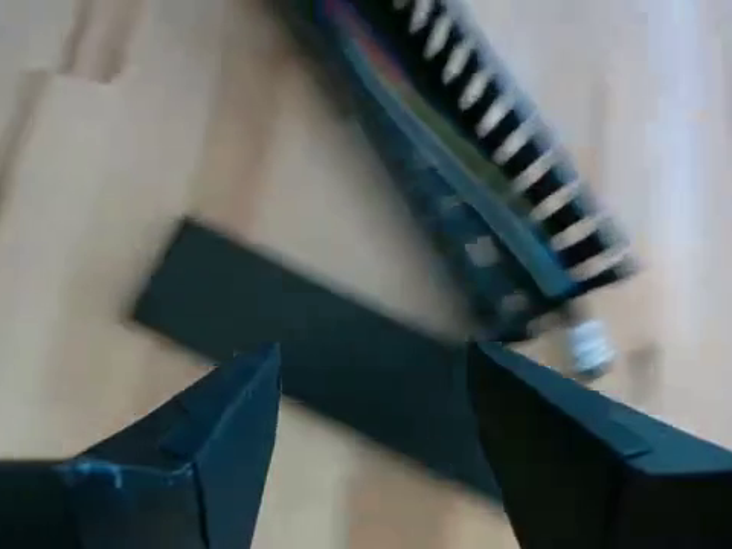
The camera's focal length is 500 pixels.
(1) Depth of the point at (218, 182) from the viewer?
Solution: Depth: 0.211 m.
(2) Where along the depth axis is the point at (243, 220), counting from the camera?
Solution: 0.208 m.
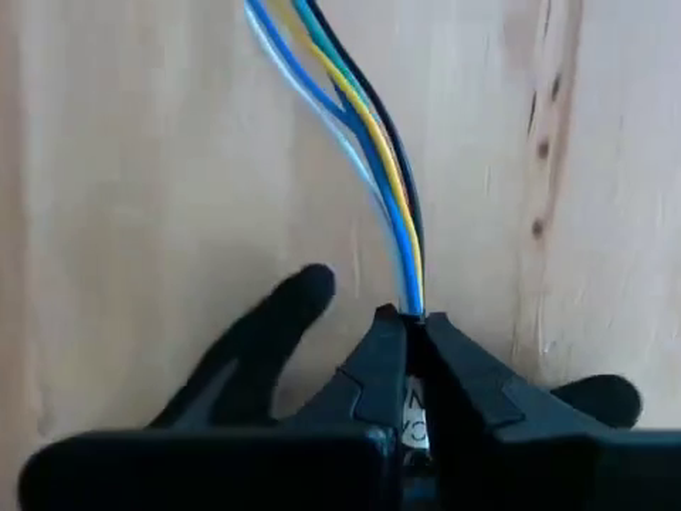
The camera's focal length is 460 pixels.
(3) Depth of the point at (309, 389) from the viewer?
Solution: Depth: 0.164 m.
(4) Where along the depth axis is the point at (519, 61), counting from the camera?
Solution: 0.152 m.
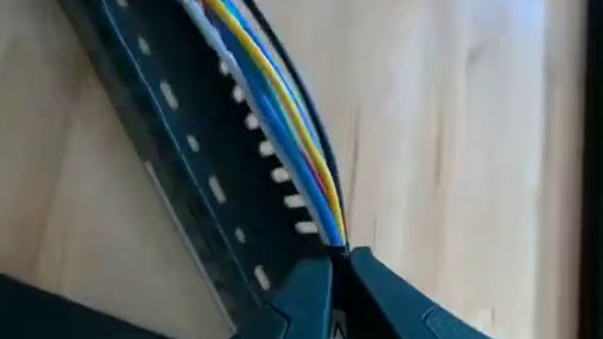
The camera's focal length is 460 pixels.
(5) Depth of the point at (223, 136) from the viewer?
Solution: Depth: 0.192 m.
(6) Where along the depth axis is the point at (147, 93), counting from the camera?
Solution: 0.189 m.
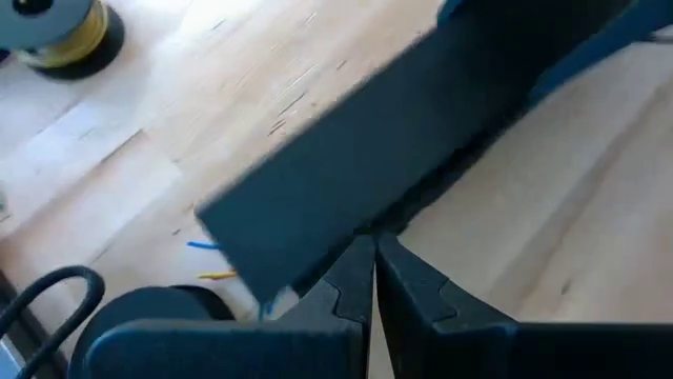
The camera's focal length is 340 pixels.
(7) Depth of the point at (118, 100) from the viewer?
Solution: Depth: 0.224 m.
(8) Where along the depth axis is the point at (570, 214), counting from the camera?
Solution: 0.207 m.
